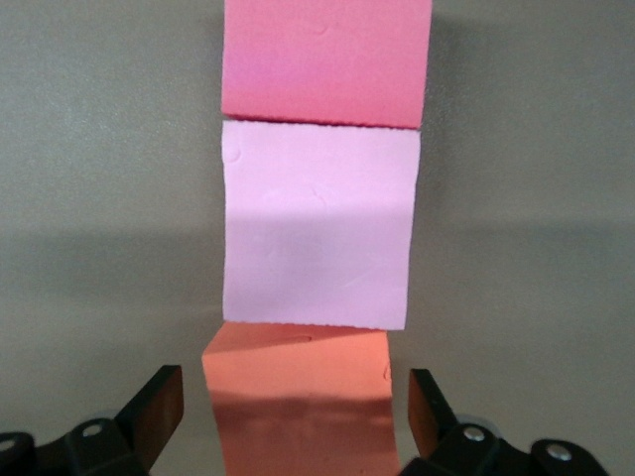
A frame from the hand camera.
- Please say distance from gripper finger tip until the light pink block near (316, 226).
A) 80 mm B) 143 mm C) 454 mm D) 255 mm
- A
